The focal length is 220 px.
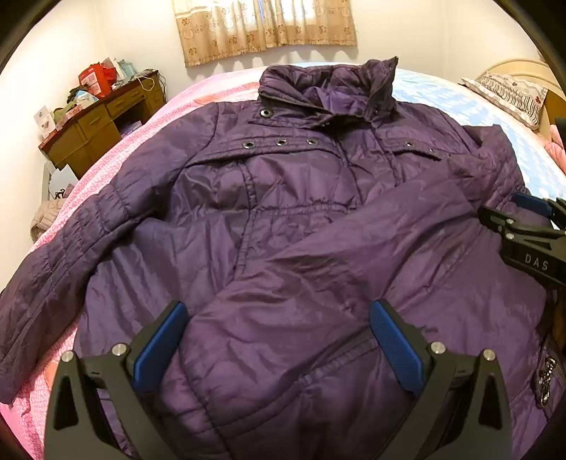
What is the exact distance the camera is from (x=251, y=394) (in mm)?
72

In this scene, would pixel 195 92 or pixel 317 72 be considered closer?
pixel 317 72

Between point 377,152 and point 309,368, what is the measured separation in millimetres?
186

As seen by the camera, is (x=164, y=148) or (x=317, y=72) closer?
(x=164, y=148)

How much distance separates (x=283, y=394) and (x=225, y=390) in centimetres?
2.4

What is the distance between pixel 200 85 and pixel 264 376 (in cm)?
88.3

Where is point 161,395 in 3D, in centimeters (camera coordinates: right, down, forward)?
(-5.1, 6.8, 6.9)

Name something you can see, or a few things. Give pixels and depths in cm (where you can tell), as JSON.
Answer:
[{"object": "large purple quilted jacket", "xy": [283, 219], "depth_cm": 15.3}, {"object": "pink blanket", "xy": [198, 103], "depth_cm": 38.8}, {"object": "cluttered wooden desk", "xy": [103, 120]}]

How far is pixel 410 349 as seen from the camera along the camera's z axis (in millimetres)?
63

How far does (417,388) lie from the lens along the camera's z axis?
5.2 centimetres

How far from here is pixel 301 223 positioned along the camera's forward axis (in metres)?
0.148

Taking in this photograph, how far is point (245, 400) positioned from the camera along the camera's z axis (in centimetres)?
7.0

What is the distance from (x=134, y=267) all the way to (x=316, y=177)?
151mm

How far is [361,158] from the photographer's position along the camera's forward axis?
18.4 centimetres

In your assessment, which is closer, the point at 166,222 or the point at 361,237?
the point at 361,237

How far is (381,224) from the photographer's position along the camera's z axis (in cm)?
11.5

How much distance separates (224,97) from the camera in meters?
0.384

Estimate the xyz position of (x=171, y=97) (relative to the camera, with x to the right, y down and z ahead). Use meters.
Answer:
(-1.030, -1.424, 1.595)
